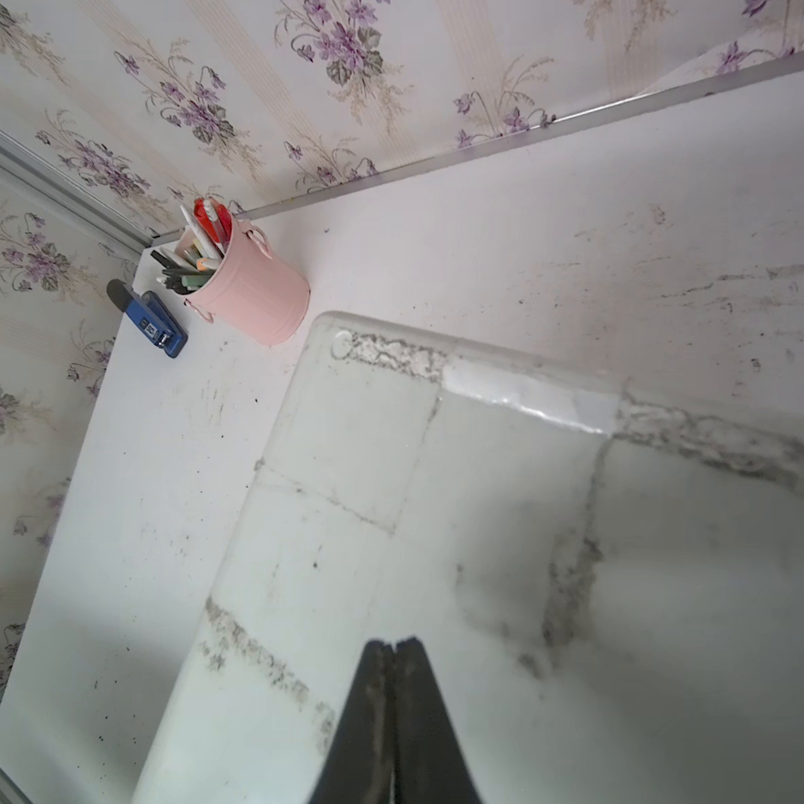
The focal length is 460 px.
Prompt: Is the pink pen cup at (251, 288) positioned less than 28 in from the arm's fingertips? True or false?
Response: true

